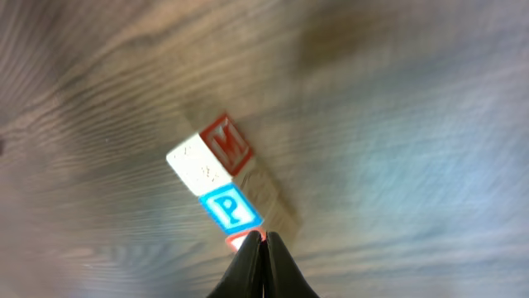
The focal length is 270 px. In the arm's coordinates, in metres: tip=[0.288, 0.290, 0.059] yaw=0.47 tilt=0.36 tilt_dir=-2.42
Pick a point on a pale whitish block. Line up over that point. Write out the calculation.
Pale whitish block: at (197, 166)
Going straight down, the gripper lands at: (304, 153)
Error right in the image ≈ -0.051 m
Error up in the image ≈ -0.002 m
Image right, in the arm's axes = (cos(yaw), sin(yaw)) = (cos(0.47), sin(0.47)) = (0.892, 0.453)
Image up, in the arm's axes = (-sin(yaw), cos(yaw)) = (-0.453, 0.892)
Move = error right * image right + error up * image up = -0.051 * (0.892, 0.453) + (-0.002) * (-0.453, 0.892) = (-0.045, -0.025) m
New position = tip + move = (0.288, 0.290) + (-0.045, -0.025) = (0.243, 0.265) m
Length of the move = sqrt((-0.045)^2 + (-0.025)^2) = 0.051 m
Lined up already (within 0.02 m)? 0.051 >= 0.02, so no
